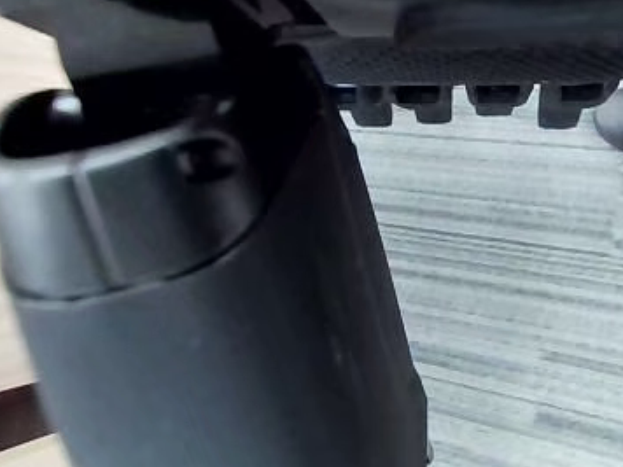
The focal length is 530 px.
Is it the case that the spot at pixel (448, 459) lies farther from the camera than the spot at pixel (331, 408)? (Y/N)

Y

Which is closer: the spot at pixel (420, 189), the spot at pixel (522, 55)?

The spot at pixel (522, 55)

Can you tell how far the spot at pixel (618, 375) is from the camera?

0.521 m

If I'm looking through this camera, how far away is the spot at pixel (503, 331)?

0.594 m

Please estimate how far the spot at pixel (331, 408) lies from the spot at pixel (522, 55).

0.059 m

